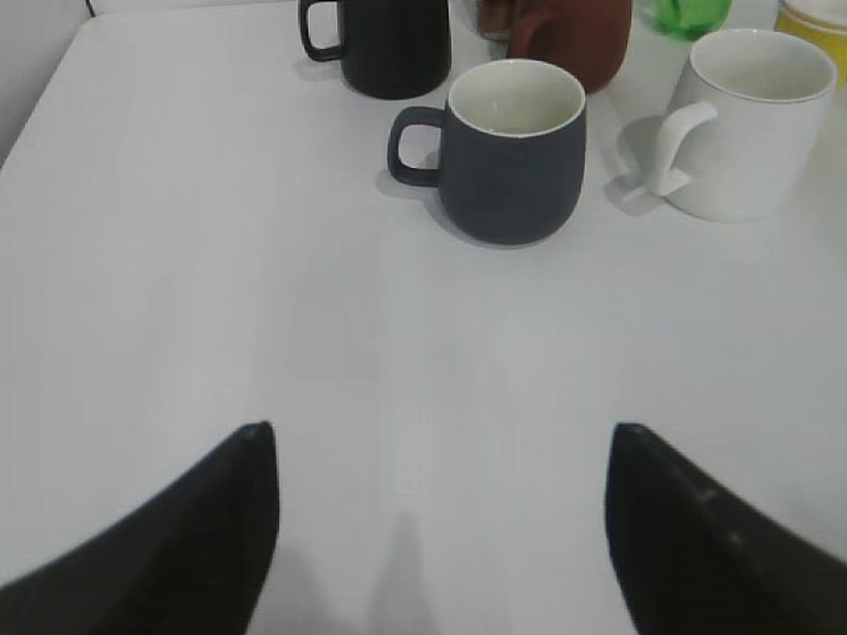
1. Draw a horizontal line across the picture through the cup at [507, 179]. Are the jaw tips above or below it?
Below
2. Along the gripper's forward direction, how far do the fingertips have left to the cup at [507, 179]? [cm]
25.8 centimeters
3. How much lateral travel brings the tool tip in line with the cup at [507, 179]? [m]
Right 0.042 meters
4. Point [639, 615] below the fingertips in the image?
Yes
